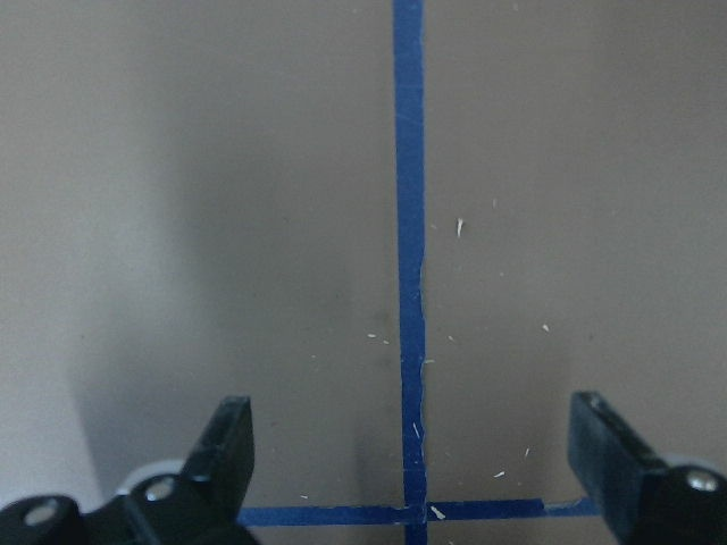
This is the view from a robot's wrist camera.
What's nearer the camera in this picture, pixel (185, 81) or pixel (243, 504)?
Pixel (185, 81).
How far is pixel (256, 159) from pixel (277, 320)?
6.1 centimetres.
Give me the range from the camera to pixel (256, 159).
18.8 centimetres.
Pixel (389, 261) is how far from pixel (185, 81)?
9.4 centimetres.
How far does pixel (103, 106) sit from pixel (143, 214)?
3.9 centimetres.
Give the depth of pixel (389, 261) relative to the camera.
19.7 centimetres.
